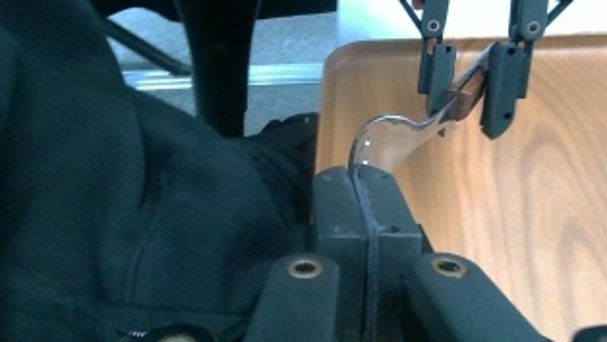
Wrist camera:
camera to the spot at [358, 114] distance pls
A) 30 centimetres
B) 17 centimetres
Answer:
A)
How far apart are the spot at [486, 190] and the spot at [265, 151] in real space, point to point?
A) 31 centimetres
B) 17 centimetres
Answer:
B)
Length of the straight line joining the spot at [159, 70] and the spot at [163, 292]?
A) 53 centimetres
B) 110 centimetres
C) 76 centimetres
D) 157 centimetres
Answer:
D)
How far from the camera would you say the spot at [265, 151] is?
A) 33 centimetres
B) 17 centimetres
Answer:
A)
what's the real distance the spot at [404, 64] to the spot at [358, 114]
A) 7 centimetres
B) 9 centimetres
Answer:
A)
